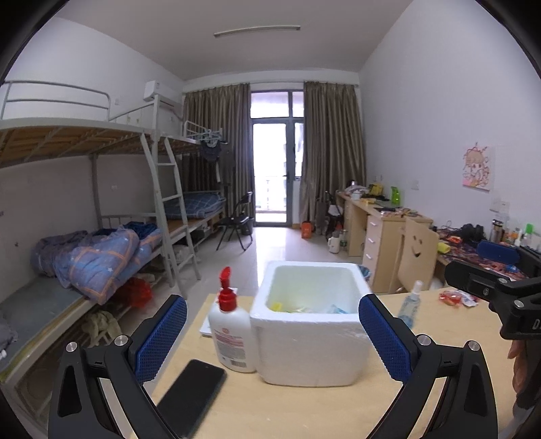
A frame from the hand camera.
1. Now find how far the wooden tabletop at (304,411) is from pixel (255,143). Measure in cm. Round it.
383
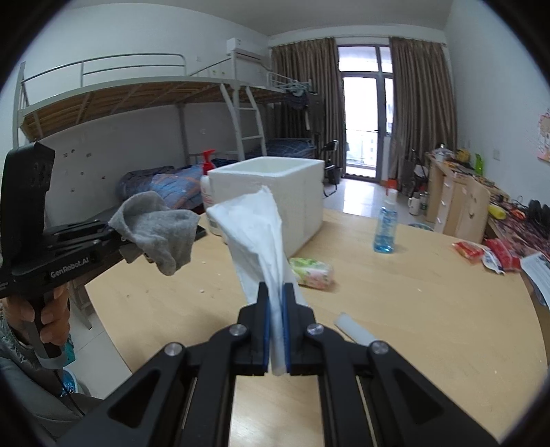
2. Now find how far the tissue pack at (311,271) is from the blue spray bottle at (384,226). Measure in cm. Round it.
18
